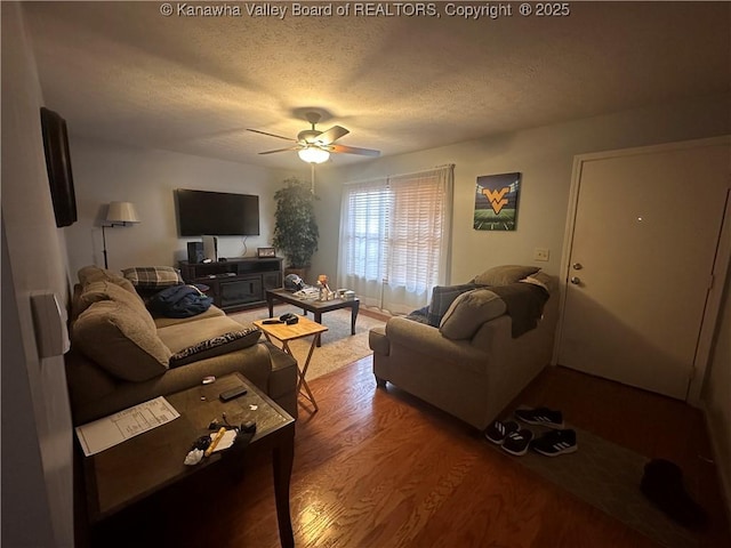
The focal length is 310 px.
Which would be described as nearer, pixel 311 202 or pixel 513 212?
pixel 513 212

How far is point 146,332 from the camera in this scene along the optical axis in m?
1.39

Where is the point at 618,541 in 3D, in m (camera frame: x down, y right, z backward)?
(1.15, 1.09, -1.35)

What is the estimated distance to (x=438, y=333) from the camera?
2072mm

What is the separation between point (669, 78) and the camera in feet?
6.37

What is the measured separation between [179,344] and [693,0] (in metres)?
3.25

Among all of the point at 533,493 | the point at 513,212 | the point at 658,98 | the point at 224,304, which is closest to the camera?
the point at 533,493

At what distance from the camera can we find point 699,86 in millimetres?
2037

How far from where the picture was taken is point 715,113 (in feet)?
7.05

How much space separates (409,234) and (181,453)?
11.4ft

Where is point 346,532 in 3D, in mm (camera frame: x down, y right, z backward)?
(1121, -82, -1360)

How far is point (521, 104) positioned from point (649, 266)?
1.60 meters

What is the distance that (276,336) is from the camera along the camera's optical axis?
2.16m

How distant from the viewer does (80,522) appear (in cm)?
84

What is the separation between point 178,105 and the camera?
2551 mm

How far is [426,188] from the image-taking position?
12.7 feet

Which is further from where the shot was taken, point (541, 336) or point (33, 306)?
point (541, 336)

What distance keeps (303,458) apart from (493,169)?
311 centimetres

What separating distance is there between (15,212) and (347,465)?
1724 millimetres

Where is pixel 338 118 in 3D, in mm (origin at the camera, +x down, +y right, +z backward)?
(-1382, -238, -2783)

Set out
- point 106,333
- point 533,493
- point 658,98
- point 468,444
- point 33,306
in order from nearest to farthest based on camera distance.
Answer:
1. point 33,306
2. point 106,333
3. point 533,493
4. point 468,444
5. point 658,98

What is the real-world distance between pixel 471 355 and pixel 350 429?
90cm

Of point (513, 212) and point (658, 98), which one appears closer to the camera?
point (658, 98)
